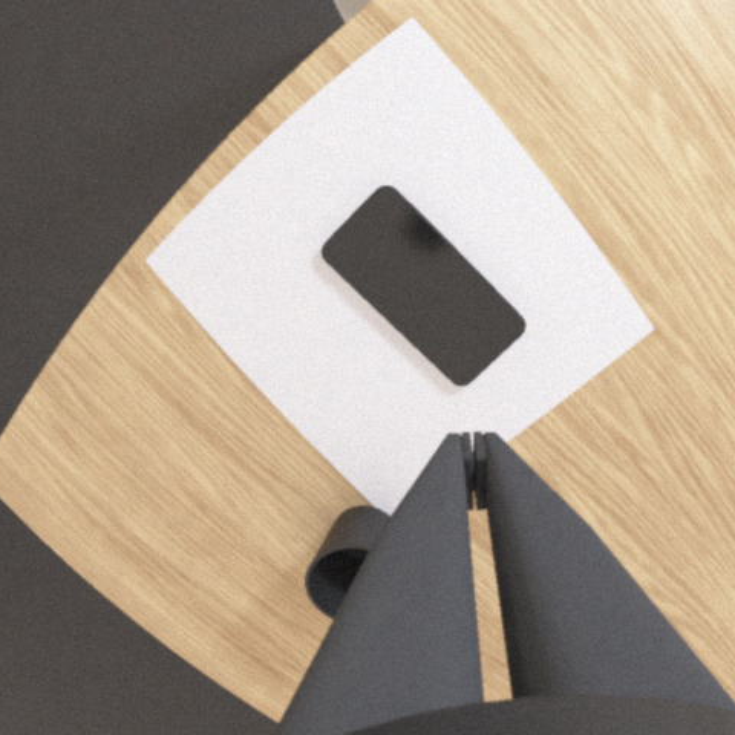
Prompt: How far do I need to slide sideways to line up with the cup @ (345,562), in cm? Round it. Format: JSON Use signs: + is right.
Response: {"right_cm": -10}

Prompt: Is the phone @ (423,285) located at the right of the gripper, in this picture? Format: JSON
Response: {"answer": false}

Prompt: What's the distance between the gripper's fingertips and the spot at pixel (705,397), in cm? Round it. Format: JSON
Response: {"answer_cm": 40}

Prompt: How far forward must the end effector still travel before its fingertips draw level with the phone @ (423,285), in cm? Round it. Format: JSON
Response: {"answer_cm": 29}

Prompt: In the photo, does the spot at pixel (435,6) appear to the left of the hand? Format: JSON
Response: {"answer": true}

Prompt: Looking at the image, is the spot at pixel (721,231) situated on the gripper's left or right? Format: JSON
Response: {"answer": "right"}

